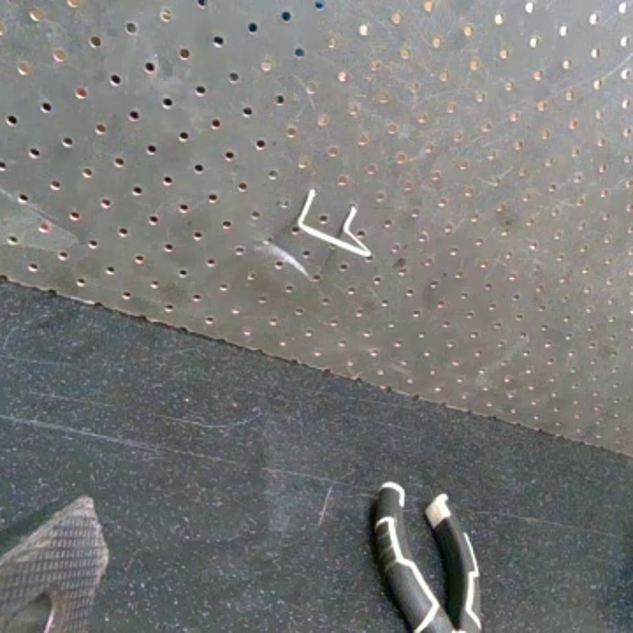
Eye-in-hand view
Operator: The pegboard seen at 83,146: how far in front of the fingers, along the direction the hand points?
(A) 20.3 in (B) 8.8 in (C) 30.8 in (D) 13.4 in
Robot: B
Operator: In this wrist-cam shot, is the hook seen at 357,247 right of the fingers?
(A) No (B) Yes
Robot: A
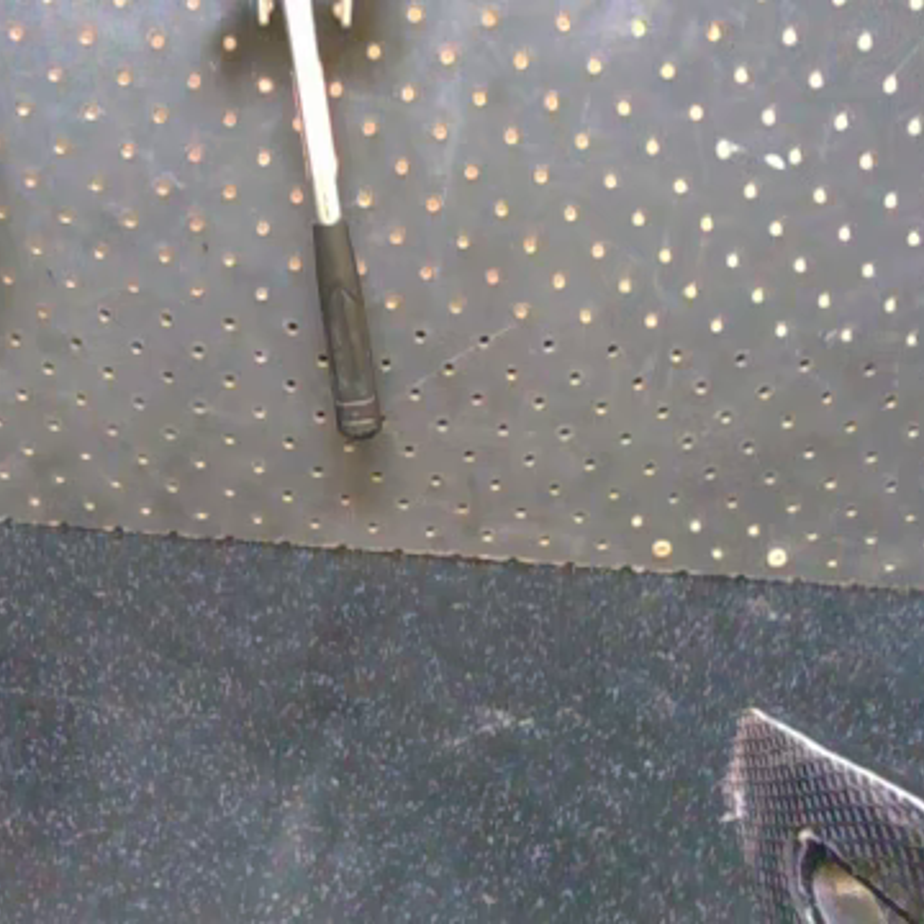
Operator: The pegboard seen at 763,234: how far in front of the fingers, along the direction the hand points?
(A) 18.4 in (B) 9.5 in (C) 2.5 in (D) 4.9 in
Robot: B
Operator: In this wrist-cam shot, is the pegboard right of the fingers?
(A) No (B) Yes
Robot: B
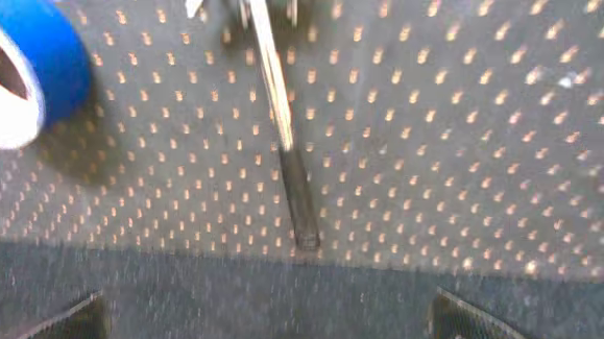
Operator: The blue tape roll: how far in front of the fingers, along the direction the hand points?
(A) 5.1 in (B) 2.8 in
Robot: A
Operator: In this wrist-cam shot, is the blue tape roll right of the fingers?
(A) Yes (B) No
Robot: B
